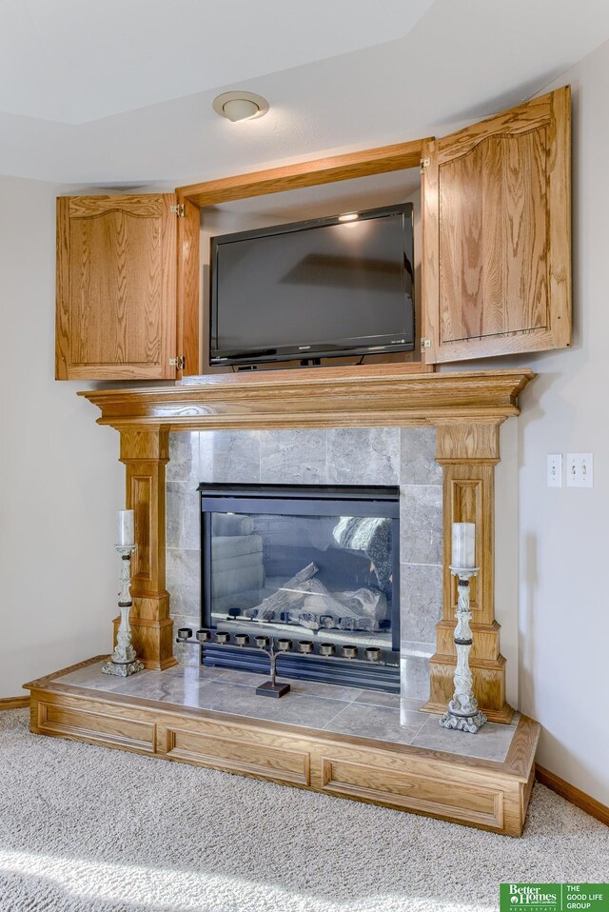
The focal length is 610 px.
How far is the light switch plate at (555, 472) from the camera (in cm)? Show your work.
Endpoints: (555, 453), (555, 487)
True size ≈ 12.4 cm
Apparent size = 487 - 453 = 34 px
Depth = focal length * true size / apparent size = 610 * 12.4 / 34 = 222.5 cm
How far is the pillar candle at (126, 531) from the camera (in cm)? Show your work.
Endpoints: (126, 509), (125, 548)
True size ≈ 18.1 cm
Apparent size = sqrt((126 - 125)^2 + (548 - 509)^2) = 39 px
Depth = focal length * true size / apparent size = 610 * 18.1 / 39 = 283.1 cm
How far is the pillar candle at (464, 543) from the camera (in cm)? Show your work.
Endpoints: (463, 522), (463, 569)
True size ≈ 17.0 cm
Apparent size = 569 - 522 = 47 px
Depth = focal length * true size / apparent size = 610 * 17.0 / 47 = 220.6 cm
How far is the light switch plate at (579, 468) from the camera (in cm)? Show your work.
Endpoints: (579, 453), (579, 487)
True size ≈ 12.1 cm
Apparent size = 487 - 453 = 34 px
Depth = focal length * true size / apparent size = 610 * 12.1 / 34 = 217.1 cm
